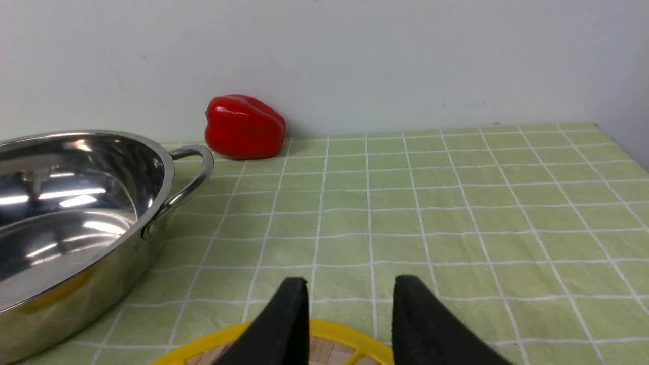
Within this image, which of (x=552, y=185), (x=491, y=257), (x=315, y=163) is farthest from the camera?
(x=315, y=163)

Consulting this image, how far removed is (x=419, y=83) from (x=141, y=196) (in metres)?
0.325

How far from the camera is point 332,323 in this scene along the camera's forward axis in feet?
1.036

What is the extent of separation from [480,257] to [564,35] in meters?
0.283

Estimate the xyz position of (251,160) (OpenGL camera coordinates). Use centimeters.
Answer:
(-9.8, 3.6, -54.7)

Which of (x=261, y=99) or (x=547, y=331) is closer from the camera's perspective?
(x=547, y=331)

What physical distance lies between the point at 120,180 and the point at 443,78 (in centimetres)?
36.3

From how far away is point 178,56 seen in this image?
0.528 meters

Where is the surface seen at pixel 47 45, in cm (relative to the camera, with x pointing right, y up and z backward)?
(-32.8, 16.7, -52.7)

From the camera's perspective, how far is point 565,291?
0.333m

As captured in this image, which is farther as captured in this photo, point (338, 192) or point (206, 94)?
point (206, 94)

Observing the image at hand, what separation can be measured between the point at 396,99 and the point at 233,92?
0.194 m

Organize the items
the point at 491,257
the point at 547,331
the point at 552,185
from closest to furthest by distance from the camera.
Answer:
the point at 547,331 → the point at 491,257 → the point at 552,185

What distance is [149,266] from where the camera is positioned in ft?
1.302

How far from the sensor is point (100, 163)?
0.454 metres

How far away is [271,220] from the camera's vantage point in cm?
44.1

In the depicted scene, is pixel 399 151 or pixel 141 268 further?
pixel 399 151

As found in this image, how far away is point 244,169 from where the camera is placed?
531 mm

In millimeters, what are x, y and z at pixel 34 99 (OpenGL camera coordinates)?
(-371, 113, -572)

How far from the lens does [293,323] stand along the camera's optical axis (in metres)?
0.090

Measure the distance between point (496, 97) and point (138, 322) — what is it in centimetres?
44.2

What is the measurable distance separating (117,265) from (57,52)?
340mm

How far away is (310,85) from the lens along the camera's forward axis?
0.543 metres
